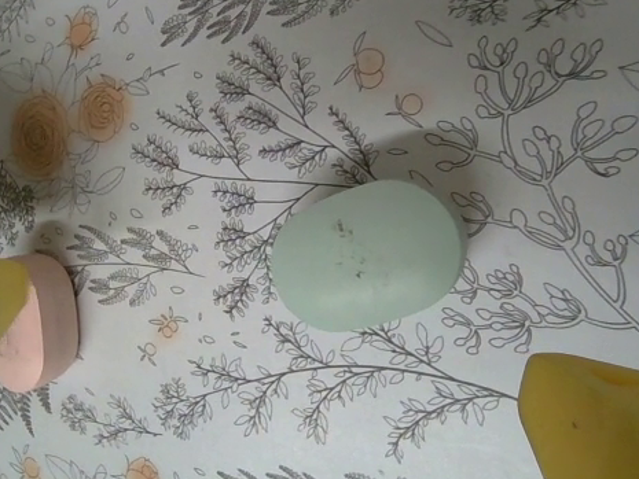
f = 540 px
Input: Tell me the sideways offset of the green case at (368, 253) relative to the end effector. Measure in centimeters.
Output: Right 3.4 centimeters.
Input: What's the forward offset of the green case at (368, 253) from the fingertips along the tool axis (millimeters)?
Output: 60 millimeters.
